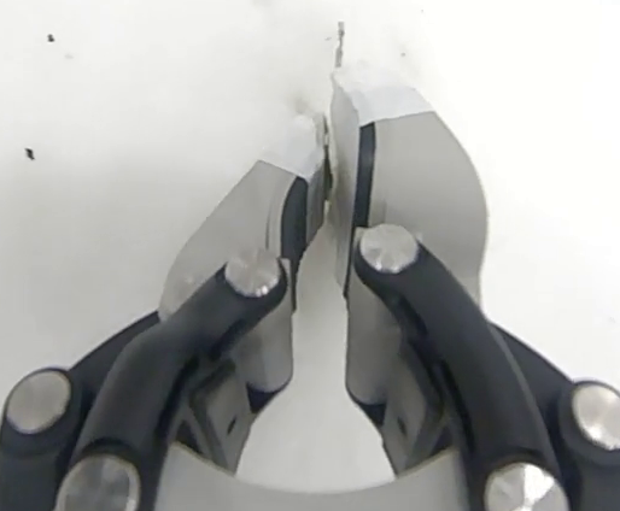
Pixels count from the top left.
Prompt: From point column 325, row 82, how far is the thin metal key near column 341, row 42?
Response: 1.1 cm

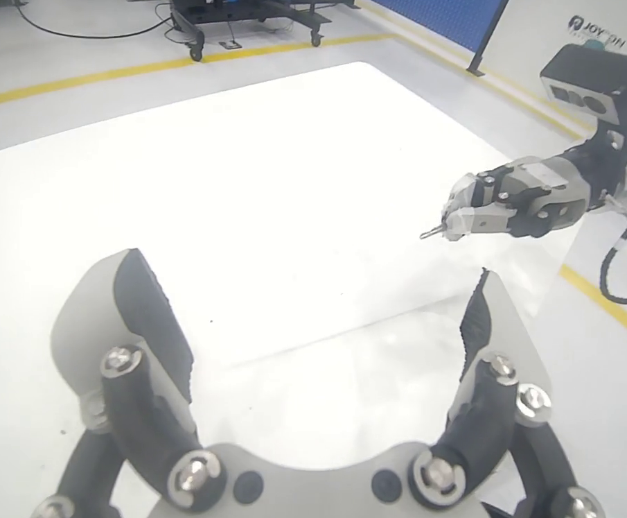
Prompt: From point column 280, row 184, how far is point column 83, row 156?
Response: 25.7 cm

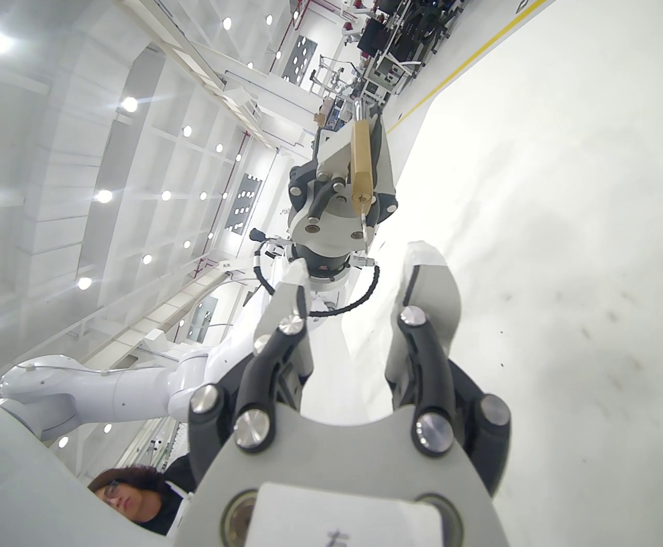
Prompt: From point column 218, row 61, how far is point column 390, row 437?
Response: 637.3 cm

